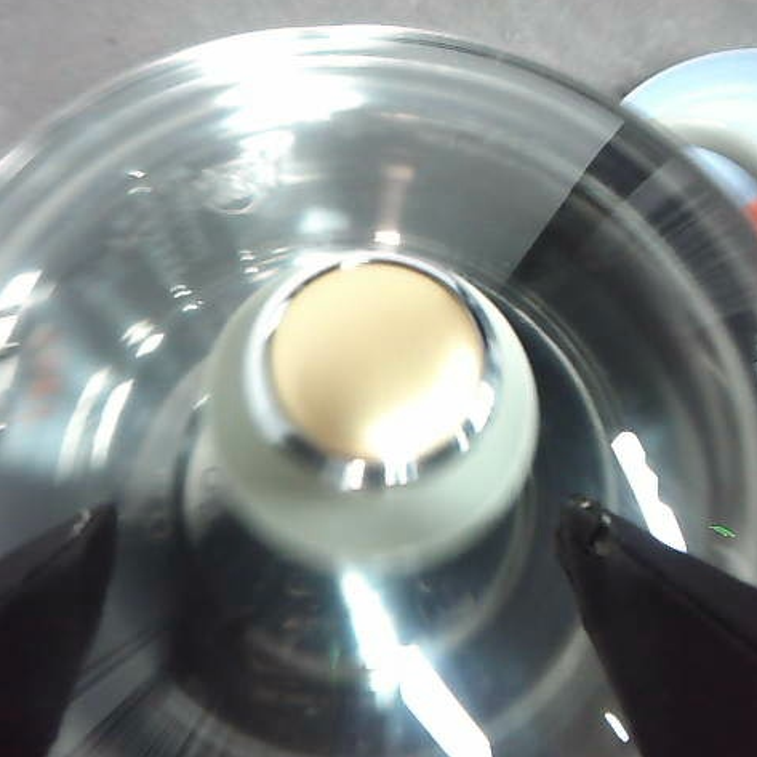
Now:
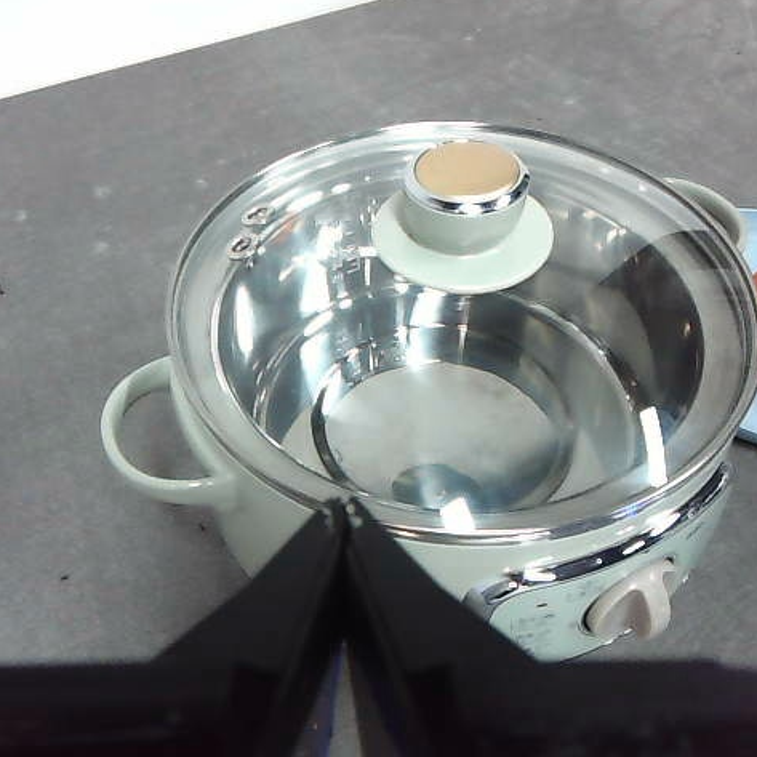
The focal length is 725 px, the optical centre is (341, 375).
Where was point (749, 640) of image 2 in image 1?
hidden
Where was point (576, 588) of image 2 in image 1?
out of view
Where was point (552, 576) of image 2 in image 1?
out of view
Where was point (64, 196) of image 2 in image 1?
out of view
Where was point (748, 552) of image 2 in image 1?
hidden
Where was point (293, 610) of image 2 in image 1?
on the gripper
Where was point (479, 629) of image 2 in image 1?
on the gripper
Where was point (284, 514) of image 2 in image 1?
out of view
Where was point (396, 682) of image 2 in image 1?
on the gripper
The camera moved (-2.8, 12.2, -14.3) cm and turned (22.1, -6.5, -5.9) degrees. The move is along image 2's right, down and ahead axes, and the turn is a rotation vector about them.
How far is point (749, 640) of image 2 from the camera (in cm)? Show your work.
Match in image 1: hidden, so can't triangulate
Depth ≈ 34.4 cm
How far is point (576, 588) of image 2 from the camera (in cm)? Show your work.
Match in image 1: out of view, so can't triangulate
Depth ≈ 24.9 cm
